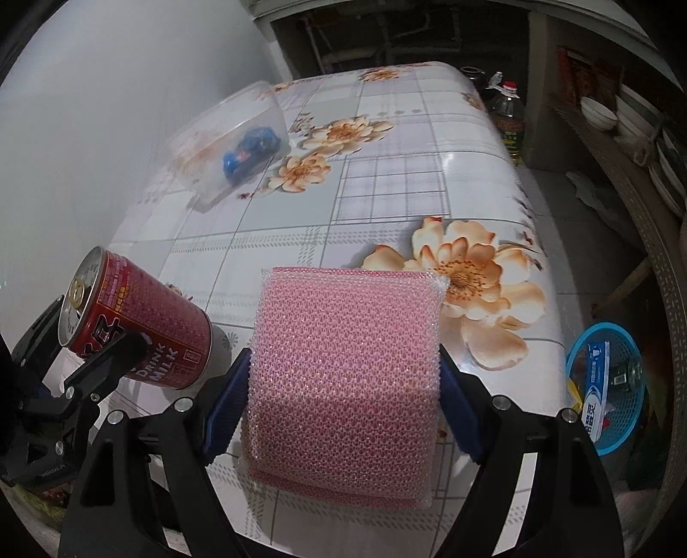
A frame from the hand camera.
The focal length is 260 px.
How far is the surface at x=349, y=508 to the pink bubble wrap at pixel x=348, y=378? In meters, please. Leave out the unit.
0.097
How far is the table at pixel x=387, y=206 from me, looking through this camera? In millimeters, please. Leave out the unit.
213
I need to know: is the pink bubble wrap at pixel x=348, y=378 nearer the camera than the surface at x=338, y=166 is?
yes
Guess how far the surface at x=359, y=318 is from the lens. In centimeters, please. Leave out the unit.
10.3
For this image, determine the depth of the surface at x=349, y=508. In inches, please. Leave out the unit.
4.4
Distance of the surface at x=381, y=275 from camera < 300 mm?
yes
